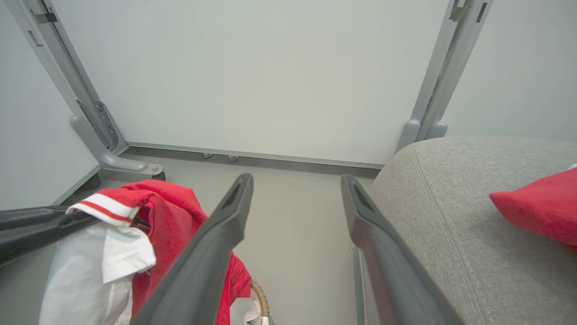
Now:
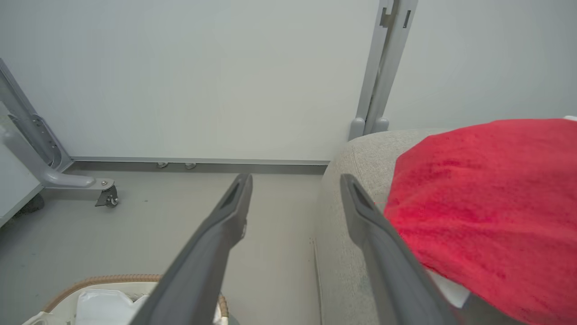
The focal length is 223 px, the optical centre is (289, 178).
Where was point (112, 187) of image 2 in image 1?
[162, 173]
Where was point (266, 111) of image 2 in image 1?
[315, 108]
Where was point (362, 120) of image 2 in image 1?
[417, 123]
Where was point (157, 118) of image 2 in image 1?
[207, 110]
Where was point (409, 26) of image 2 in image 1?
[483, 20]
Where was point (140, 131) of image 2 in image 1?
[190, 121]
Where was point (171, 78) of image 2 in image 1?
[224, 71]
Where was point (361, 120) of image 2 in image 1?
[417, 122]
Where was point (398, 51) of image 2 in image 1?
[468, 49]
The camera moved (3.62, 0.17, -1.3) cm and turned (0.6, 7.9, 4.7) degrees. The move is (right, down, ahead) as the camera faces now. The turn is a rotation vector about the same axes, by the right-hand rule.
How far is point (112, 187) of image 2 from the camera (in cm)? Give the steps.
In image 1: (162, 173)
Lens distortion: small
Corrected for the turn = (162, 173) rotated by (-0.6, -7.9, -4.7) degrees = (118, 188)
Shift in x = 118 - 112 = 6 px, too small to triangulate
Depth by eye ~ 69.9 cm
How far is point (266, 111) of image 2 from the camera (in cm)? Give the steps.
In image 1: (315, 108)
Lens distortion: small
Corrected for the turn = (315, 108) rotated by (-0.6, -7.9, -4.7) degrees = (278, 110)
Shift in x = 278 - 266 = 12 px
Pixels from centre = 278 - 289 = -11 px
Depth = (focal length * move right - pixels from centre * move ahead) / shift = (223 * 3.62 - (-11) * (-1.3)) / 12 = (807.26 - 14.3) / 12 = 792.96 / 12 = 66.1 cm
